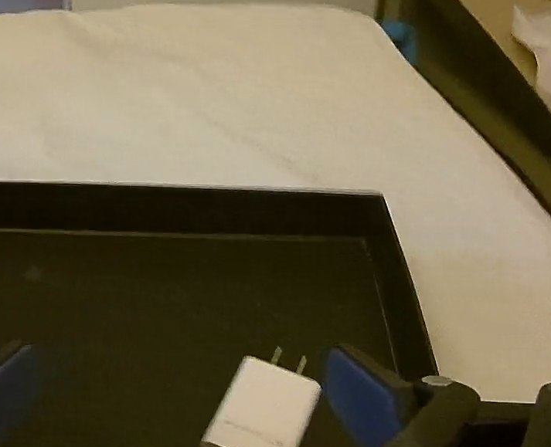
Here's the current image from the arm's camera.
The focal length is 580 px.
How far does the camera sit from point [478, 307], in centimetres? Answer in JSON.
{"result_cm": 30.9}
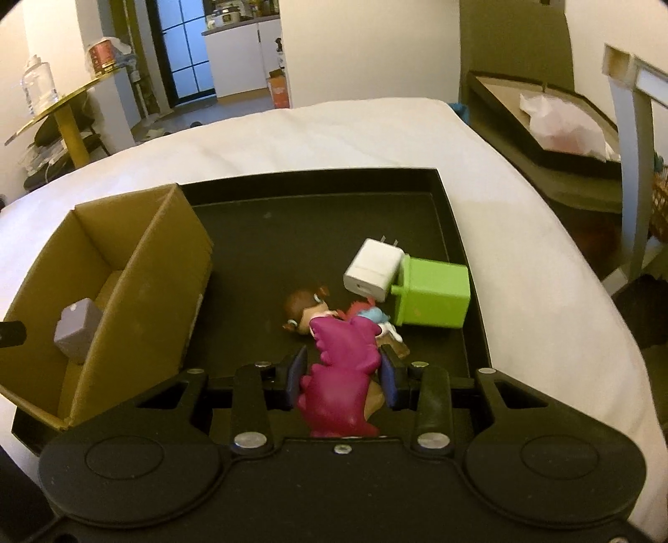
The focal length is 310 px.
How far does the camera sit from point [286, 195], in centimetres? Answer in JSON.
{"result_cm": 34.9}
